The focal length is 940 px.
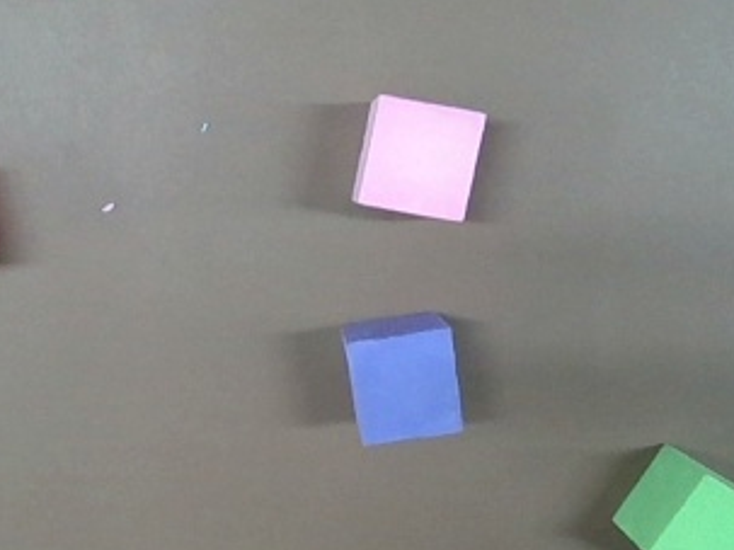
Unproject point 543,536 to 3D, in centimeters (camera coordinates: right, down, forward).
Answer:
(11.2, 16.9, 62.9)

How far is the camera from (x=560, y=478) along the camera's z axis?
0.625 metres

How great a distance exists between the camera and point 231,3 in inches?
22.40

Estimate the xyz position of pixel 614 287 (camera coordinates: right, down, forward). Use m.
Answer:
(0.152, 0.007, 0.612)

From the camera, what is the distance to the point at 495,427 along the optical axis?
618 millimetres

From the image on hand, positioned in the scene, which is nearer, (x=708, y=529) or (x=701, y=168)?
(x=708, y=529)

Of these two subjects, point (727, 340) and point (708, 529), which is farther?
point (727, 340)

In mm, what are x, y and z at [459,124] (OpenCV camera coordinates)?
(49, -84, 531)

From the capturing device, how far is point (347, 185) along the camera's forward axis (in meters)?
0.590

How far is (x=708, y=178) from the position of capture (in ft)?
1.994

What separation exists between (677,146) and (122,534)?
431 mm

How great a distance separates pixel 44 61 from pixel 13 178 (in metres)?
0.076

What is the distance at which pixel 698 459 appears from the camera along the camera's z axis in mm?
630

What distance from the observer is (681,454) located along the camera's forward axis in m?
0.607

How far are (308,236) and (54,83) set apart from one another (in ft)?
0.610

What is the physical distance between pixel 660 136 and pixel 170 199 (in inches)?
12.02

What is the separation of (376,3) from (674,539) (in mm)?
361

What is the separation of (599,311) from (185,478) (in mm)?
285

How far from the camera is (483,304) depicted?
0.607 m

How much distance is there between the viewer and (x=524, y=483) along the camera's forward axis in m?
0.624

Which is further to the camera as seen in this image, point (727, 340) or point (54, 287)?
point (727, 340)
